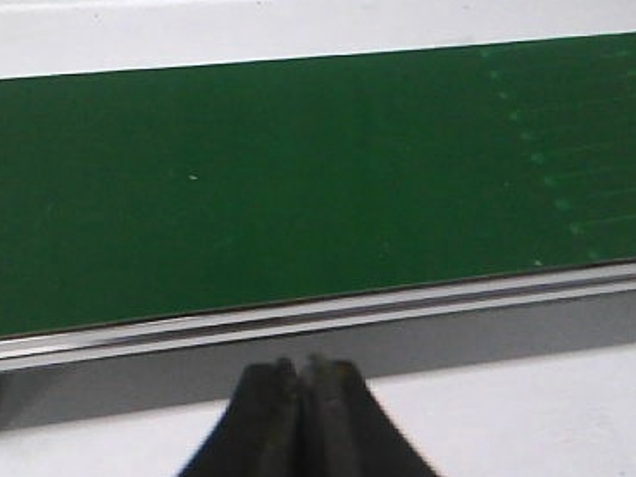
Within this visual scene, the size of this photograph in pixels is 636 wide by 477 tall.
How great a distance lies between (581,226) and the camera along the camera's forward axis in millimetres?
372

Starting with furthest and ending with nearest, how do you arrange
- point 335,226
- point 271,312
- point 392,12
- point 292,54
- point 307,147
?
1. point 392,12
2. point 292,54
3. point 307,147
4. point 335,226
5. point 271,312

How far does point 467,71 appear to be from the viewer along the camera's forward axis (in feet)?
1.420

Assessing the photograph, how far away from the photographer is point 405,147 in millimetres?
395

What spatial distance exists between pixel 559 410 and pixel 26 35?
0.383m

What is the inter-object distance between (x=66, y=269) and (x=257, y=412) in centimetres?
25.5

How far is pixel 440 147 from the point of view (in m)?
0.397

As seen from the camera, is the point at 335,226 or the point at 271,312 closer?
the point at 271,312

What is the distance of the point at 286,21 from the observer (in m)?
0.559

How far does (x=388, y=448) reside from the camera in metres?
0.089

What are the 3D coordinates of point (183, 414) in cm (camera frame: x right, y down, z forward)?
(-6.0, 7.8, 37.7)

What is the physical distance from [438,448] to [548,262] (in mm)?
95

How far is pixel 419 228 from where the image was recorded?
36.4 cm

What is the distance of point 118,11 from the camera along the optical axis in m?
0.552

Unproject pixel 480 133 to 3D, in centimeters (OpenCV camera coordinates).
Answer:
(7.7, -5.0, 40.4)

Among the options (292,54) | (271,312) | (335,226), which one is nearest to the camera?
(271,312)

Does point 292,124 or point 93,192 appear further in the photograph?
point 292,124

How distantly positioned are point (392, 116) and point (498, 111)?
0.054 meters

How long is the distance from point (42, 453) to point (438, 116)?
23.7cm

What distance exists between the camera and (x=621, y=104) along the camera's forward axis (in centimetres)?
42.6

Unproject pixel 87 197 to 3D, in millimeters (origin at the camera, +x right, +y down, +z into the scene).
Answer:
(-99, -18, 362)

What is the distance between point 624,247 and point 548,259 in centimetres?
3.5
